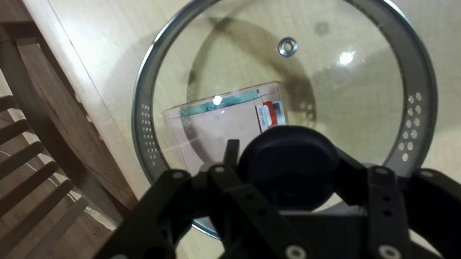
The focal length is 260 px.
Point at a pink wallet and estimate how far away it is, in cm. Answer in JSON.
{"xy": [228, 124], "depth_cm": 26.0}
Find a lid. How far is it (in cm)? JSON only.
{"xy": [331, 97], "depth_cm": 26.6}
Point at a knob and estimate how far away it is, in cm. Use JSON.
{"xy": [288, 155], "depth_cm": 13.4}
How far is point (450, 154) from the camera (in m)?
0.30
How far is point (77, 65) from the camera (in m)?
0.24
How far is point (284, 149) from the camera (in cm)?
13.3
